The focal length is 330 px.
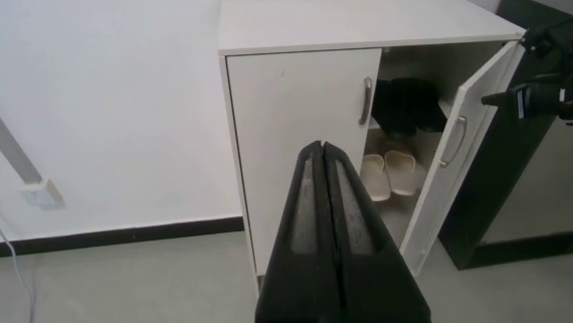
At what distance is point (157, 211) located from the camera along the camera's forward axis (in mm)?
974

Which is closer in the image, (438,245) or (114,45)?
(114,45)

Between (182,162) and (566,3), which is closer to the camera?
(566,3)

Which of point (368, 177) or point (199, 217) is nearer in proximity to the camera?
point (368, 177)

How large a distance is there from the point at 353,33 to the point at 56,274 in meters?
1.04

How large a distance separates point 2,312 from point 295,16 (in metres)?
1.07

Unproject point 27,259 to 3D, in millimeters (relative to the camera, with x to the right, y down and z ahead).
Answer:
(-773, 292, 995)

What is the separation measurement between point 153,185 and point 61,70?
349 millimetres

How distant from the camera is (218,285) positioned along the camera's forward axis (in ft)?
3.08

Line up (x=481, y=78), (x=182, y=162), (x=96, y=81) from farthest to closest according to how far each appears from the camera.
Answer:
(x=182, y=162), (x=96, y=81), (x=481, y=78)

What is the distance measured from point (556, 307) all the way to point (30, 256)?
1.54m

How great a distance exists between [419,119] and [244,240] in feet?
2.12

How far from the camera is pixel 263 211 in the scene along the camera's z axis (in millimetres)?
649

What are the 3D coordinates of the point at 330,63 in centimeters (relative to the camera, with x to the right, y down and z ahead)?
(6.2, -13.8, 46.7)

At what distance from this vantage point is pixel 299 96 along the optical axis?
1.616ft

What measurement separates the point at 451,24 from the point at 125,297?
1.01m

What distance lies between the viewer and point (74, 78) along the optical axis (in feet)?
2.26

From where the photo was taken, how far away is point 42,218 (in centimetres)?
93.0

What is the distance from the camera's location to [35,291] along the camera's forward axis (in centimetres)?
93.1

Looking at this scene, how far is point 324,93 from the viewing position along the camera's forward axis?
497mm

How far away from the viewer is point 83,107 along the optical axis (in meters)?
0.73

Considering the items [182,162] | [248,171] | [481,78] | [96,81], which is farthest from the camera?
[182,162]

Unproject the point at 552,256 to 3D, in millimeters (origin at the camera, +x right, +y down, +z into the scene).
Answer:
(835, 297, 999)
